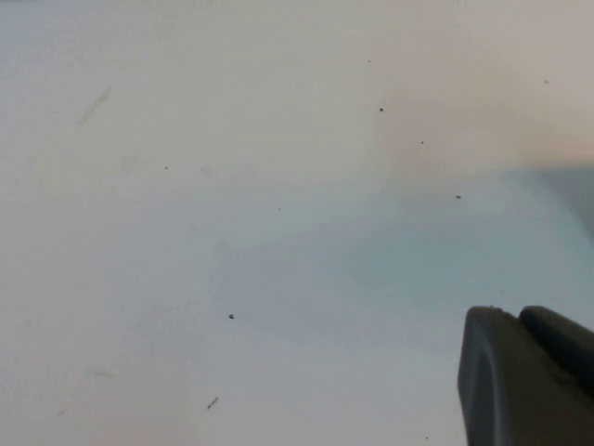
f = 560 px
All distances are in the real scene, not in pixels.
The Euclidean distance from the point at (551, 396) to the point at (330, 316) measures 165 millimetres.
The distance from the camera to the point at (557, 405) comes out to 75 millimetres.
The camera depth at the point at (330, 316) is 240 millimetres.
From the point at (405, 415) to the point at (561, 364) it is 134 millimetres.
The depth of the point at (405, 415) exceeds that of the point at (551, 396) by 135 millimetres.
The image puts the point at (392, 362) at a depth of 225 millimetres.
